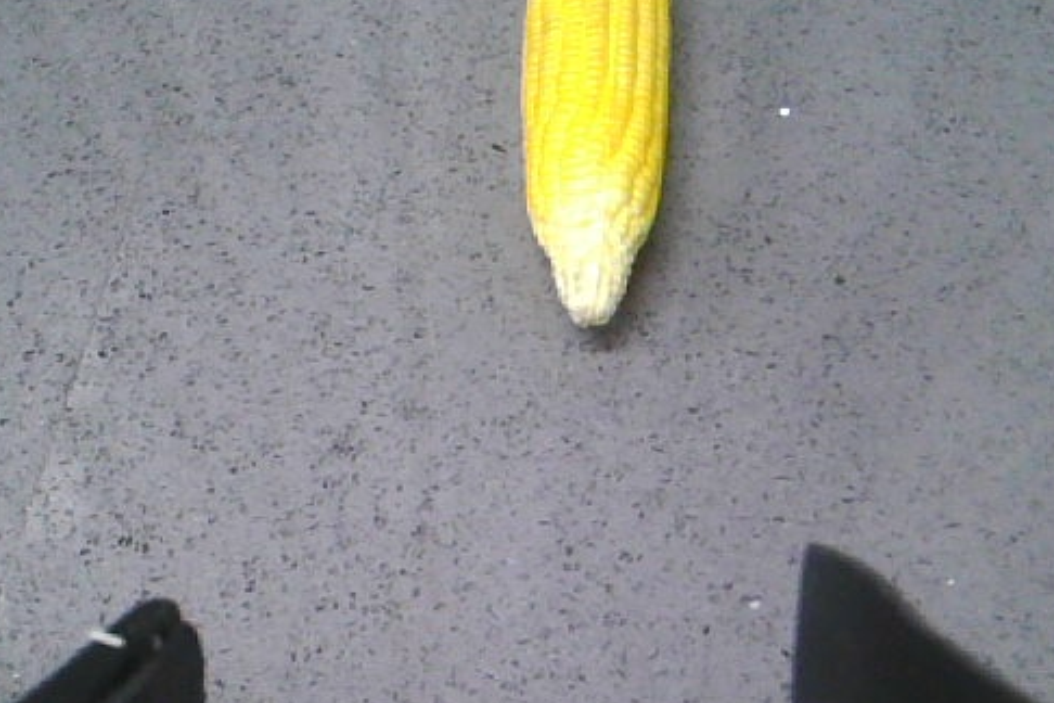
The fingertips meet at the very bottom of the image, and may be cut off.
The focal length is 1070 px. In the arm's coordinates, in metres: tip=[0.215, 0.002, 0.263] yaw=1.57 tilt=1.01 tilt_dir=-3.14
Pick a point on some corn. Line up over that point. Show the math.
Corn: pixel (595, 59)
Going straight down, the gripper lands: below the image
Gap right in the image ≈ 0.031 m
Gap up in the image ≈ 0.243 m
Image right, in the arm's axes = (cos(yaw), sin(yaw)) = (cos(1.57), sin(1.57)) = (0.001, 1.000)
Image up, in the arm's axes = (-sin(yaw), cos(yaw)) = (-1.000, 0.001)
Move = gap right × image right + gap up × image up = 0.031 × (0.001, 1.000) + 0.243 × (-1.000, 0.001) = (-0.243, 0.031) m
New position = tip + move = (0.215, 0.002) + (-0.243, 0.031) = (-0.028, 0.033) m
Distance to move = √((-0.243)² + 0.031²) = 0.245 m
Lined up before moving (within 0.02 m)? 0.245 ≥ 0.02, so no
